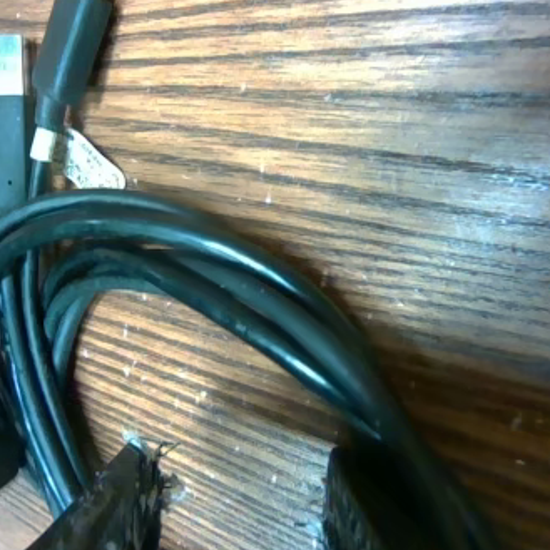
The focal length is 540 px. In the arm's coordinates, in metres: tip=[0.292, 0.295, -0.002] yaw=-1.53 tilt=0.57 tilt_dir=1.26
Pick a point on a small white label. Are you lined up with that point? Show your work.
Small white label: at (89, 169)
Going straight down, the gripper lands at: (277, 445)
Gap right in the image ≈ -0.045 m
Gap up in the image ≈ 0.051 m
Image right, in the arm's axes = (cos(yaw), sin(yaw)) = (cos(-1.53), sin(-1.53)) = (0.041, -0.999)
Image up, in the arm's axes = (-sin(yaw), cos(yaw)) = (0.999, 0.041)
Move = gap right × image right + gap up × image up = -0.045 × (0.041, -0.999) + 0.051 × (0.999, 0.041) = (0.049, 0.047) m
Target = tip + move = (0.292, 0.295) + (0.049, 0.047) = (0.341, 0.342) m
Distance to move = √(0.049² + 0.047²) = 0.068 m
Lined up (within 0.02 m)? 0.068 ≥ 0.02, so no
